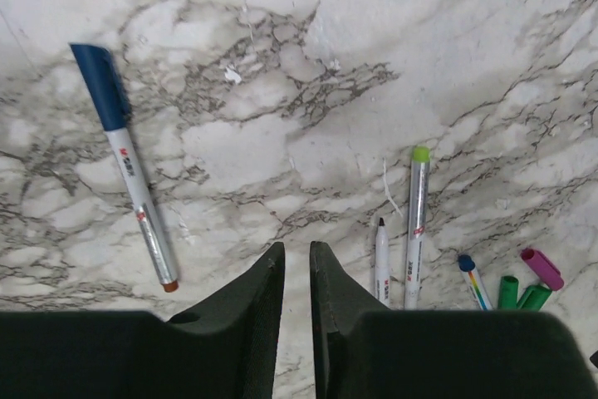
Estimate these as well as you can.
Coming at the magenta cap at (533, 257) from the side opposite the blue cap at (93, 57): is that the right or left in the camera image?
Answer:
Right
To list the magenta cap at (533, 257) after the blue cap at (93, 57) when naming things across the image from one edge to the other, which edge, right or left, do you begin at?
Answer:
Left
When handing tools across in bottom-to-top image order, which of the blue cap at (93, 57) or the magenta cap at (533, 257) passes over last?
Answer:
The blue cap
